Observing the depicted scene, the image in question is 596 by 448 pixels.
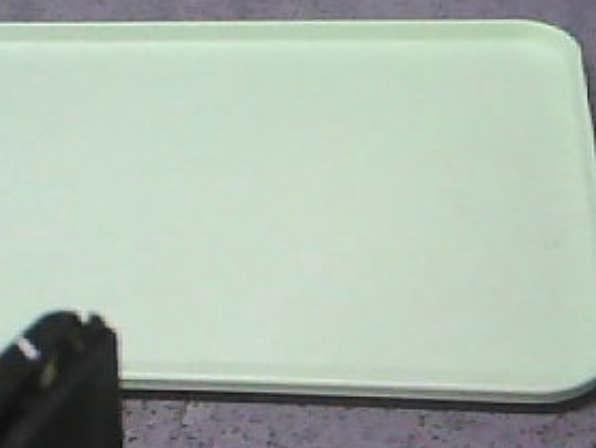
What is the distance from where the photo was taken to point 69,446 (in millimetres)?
105

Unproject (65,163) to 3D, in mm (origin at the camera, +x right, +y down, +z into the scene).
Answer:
(-114, -30, 526)

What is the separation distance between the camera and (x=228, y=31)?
0.602 meters

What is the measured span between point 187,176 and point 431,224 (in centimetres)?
12.0

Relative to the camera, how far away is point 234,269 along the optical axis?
457 mm

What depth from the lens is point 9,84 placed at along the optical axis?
592mm

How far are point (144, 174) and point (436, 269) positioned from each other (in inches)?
5.98

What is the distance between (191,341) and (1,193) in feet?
0.477

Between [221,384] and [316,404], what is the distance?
36 millimetres

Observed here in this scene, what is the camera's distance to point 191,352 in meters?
0.425

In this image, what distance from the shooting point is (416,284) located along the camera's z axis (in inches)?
17.38

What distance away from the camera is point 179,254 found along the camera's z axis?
46.7cm

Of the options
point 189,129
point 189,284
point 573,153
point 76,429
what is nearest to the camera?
point 76,429

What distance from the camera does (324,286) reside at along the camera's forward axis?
0.445m

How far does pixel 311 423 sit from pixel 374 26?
266 millimetres

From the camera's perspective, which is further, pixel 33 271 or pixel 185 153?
pixel 185 153

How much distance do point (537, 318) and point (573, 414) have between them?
0.147 feet

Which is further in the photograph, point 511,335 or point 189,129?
point 189,129

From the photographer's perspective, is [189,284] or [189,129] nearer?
[189,284]

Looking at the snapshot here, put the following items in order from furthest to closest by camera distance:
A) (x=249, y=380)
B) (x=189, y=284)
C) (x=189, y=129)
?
(x=189, y=129)
(x=189, y=284)
(x=249, y=380)

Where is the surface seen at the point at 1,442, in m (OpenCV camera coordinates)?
(-0.024, 0.017, 0.090)

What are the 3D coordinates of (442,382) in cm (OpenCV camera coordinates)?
(5.3, 5.7, 39.2)

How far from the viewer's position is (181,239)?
1.553ft
